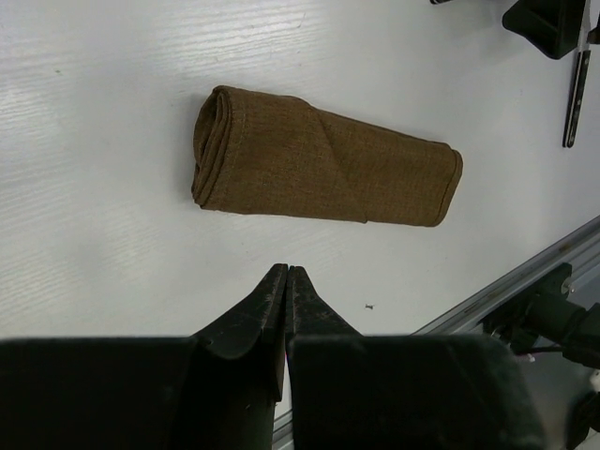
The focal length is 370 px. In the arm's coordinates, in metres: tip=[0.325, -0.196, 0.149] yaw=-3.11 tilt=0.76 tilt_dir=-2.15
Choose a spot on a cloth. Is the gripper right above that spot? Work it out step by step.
Cloth: pixel (274, 155)
Spot straight below the gripper: (210, 210)
Gap right in the picture: about 0.050 m
Gap up in the picture: about 0.035 m
Picture right, in the arm's axes = (cos(yaw), sin(yaw)) = (cos(-3.11), sin(-3.11)) = (-1.000, -0.032)
Picture up, in the arm's axes = (-sin(yaw), cos(yaw)) = (0.032, -1.000)
Move = gap right * picture right + gap up * picture up = 0.050 * (-1.000, -0.032) + 0.035 * (0.032, -1.000) = (-0.049, -0.037) m
New position = tip + move = (0.325, -0.196) + (-0.049, -0.037) = (0.276, -0.233) m
Distance to move = sqrt((-0.049)^2 + (-0.037)^2) = 0.061 m
Lined up (within 0.02 m)? 0.061 >= 0.02, so no
